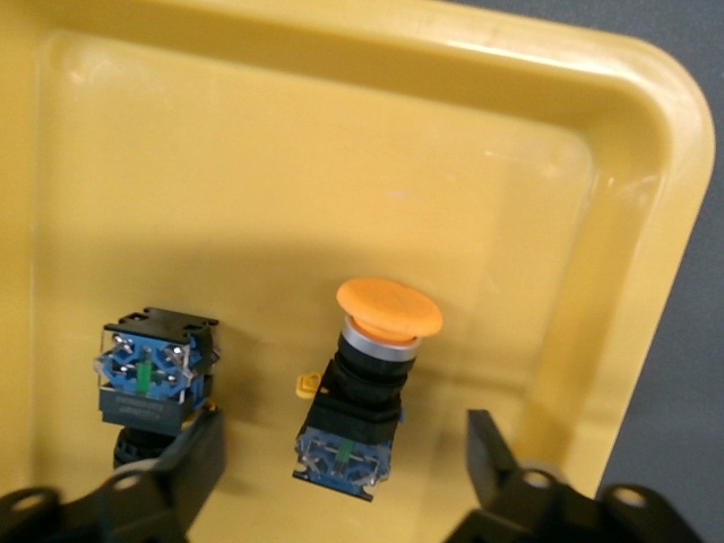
is the yellow button near 390,311 thinner than 9 cm across
Reply YES or NO.
Answer:
YES
Estimate the camera's range to the yellow tray. Tell me briefly.
Answer:
Close to 17.0 cm.
What depth would a depth sensor at the camera report for the yellow button near 390,311? Tell me briefly.
Answer:
14.8 cm from the camera.
